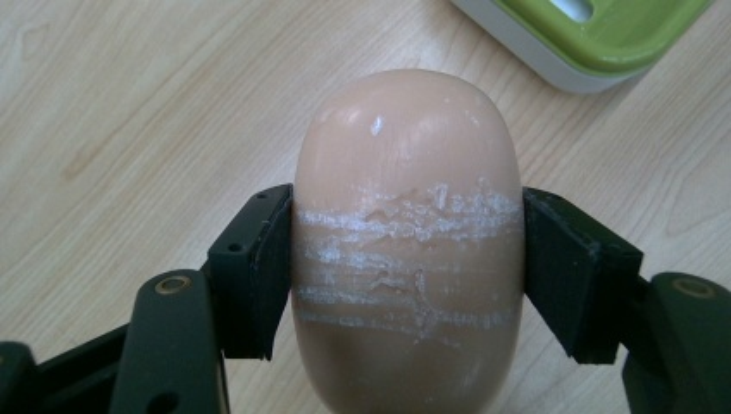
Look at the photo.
Next: depth of the spot at pixel (x=104, y=21) minus depth of the soap bar seen at (x=407, y=240).
[1] 0.025 m [2] 0.220 m [3] 0.107 m [4] 0.052 m
Answer: 3
Which has the larger distance to the camera, the spot at pixel (x=547, y=144) or the spot at pixel (x=552, y=50)?
[1] the spot at pixel (x=552, y=50) [2] the spot at pixel (x=547, y=144)
Answer: 2
How much distance separates the camera from the spot at pixel (x=685, y=221)?
[1] 0.157 m [2] 0.048 m [3] 0.027 m [4] 0.087 m
Answer: 1
Is the spot at pixel (x=716, y=216) further back in the scene than the spot at pixel (x=143, y=313)?
[1] Yes [2] No
Answer: 1
What's the depth to the spot at pixel (x=600, y=240)?
[1] 0.067 m [2] 0.106 m [3] 0.260 m [4] 0.166 m
Answer: 1
